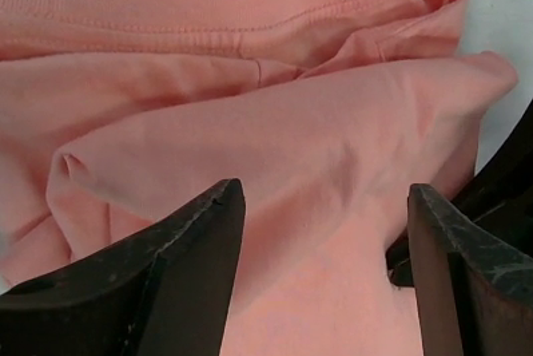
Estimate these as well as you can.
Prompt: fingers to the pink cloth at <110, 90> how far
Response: 85mm from the fingertips.

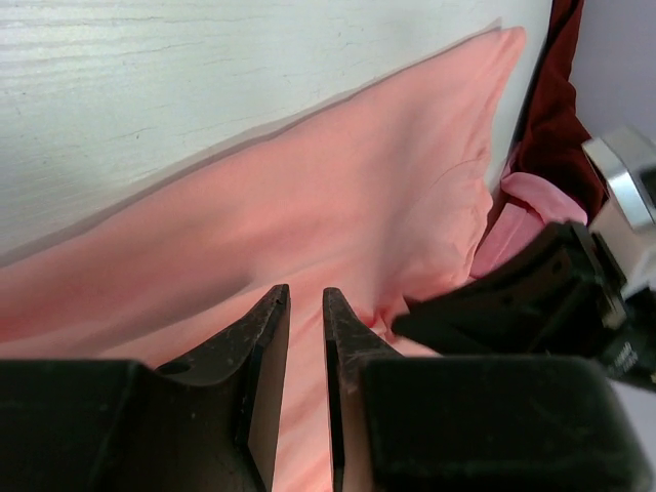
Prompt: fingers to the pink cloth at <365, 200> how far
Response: 106mm from the fingertips.

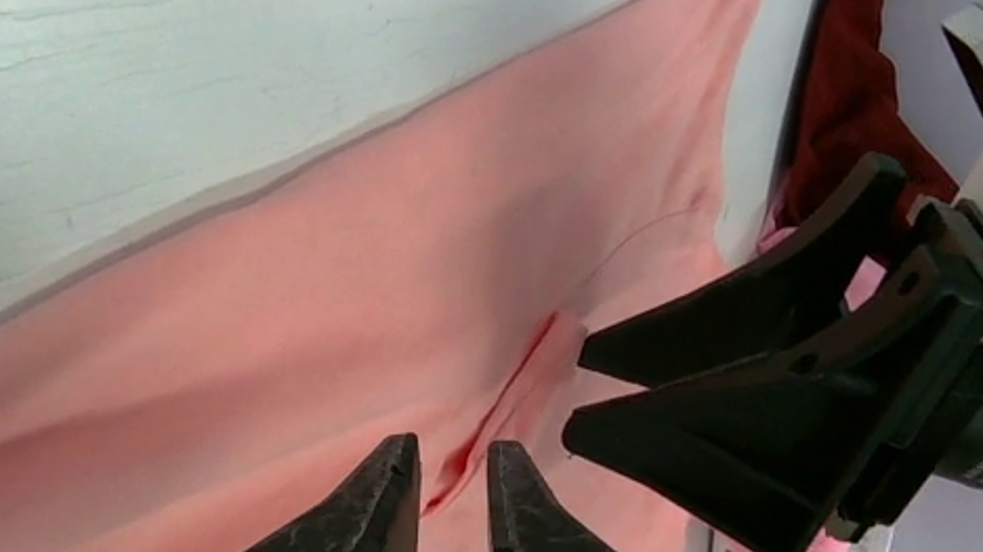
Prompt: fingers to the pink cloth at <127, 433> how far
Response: 79mm from the fingertips.

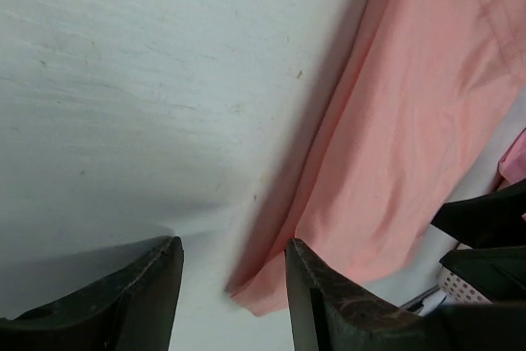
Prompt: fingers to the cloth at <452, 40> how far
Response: 145mm from the fingertips.

